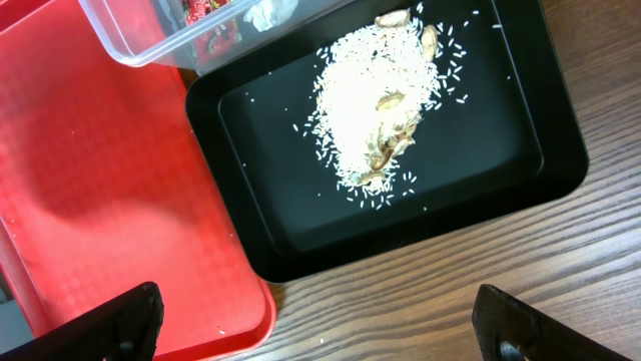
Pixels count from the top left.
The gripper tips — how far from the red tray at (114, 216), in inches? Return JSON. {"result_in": 12.9}
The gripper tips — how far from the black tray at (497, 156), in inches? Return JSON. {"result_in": 9.3}
